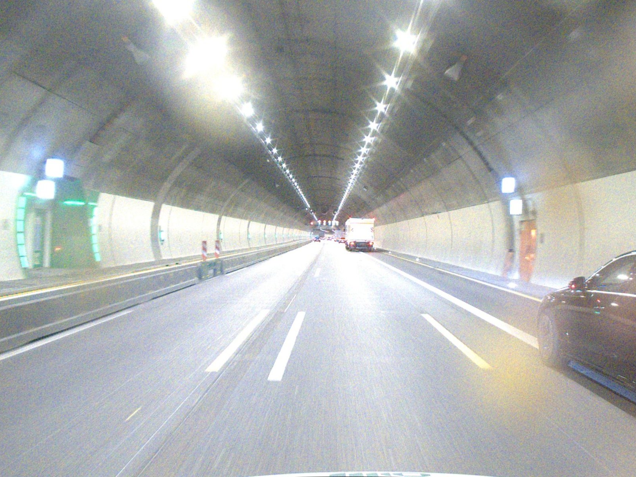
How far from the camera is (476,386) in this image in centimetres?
671

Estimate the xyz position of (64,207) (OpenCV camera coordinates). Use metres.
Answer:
(-9.84, -1.14, 25.46)

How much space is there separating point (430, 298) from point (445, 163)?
652 inches

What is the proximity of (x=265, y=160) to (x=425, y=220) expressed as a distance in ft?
44.0

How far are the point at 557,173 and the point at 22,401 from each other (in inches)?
656

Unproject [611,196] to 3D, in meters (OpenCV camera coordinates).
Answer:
(7.46, -1.02, 15.98)

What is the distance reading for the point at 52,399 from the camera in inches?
242

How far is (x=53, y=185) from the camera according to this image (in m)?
21.1

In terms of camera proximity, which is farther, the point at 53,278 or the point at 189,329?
the point at 53,278

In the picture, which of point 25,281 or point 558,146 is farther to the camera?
point 25,281

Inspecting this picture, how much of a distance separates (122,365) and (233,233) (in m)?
56.2

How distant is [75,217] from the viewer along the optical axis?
25.9 metres

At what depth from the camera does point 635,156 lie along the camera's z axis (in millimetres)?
14123

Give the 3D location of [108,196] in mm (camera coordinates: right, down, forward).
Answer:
(-8842, -1682, 27554)

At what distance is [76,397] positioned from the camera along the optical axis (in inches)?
245

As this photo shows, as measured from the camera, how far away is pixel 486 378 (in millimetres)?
7107

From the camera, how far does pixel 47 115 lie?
754 inches

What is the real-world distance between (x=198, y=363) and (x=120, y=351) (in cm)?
145

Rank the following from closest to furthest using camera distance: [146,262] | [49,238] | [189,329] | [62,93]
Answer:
[189,329] < [62,93] < [49,238] < [146,262]

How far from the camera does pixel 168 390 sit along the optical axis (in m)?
6.52

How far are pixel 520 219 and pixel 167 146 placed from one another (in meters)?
16.4

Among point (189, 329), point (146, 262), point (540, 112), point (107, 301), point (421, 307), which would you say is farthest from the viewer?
point (146, 262)
